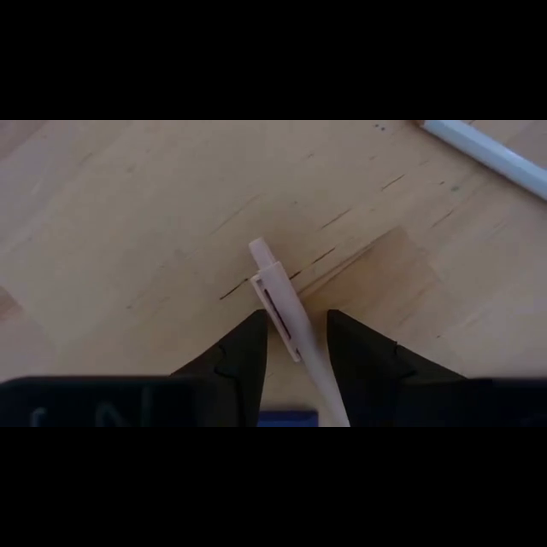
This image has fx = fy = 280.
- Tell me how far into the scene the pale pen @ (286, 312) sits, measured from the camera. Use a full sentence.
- The camera sees the pale pen @ (286, 312) at a depth of 4 inches.
